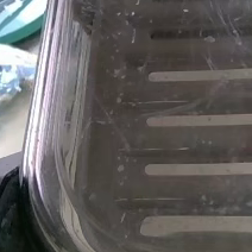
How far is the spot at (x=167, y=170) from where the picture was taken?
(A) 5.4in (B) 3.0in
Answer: B
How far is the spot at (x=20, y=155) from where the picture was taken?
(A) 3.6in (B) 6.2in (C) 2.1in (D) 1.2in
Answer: A
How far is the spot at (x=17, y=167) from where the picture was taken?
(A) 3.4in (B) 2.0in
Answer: A
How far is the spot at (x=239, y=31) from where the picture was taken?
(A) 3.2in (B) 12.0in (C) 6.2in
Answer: A
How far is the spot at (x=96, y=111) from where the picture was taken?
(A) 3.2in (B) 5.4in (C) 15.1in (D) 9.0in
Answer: A
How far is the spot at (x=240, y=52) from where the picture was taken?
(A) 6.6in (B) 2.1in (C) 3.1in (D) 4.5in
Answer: C
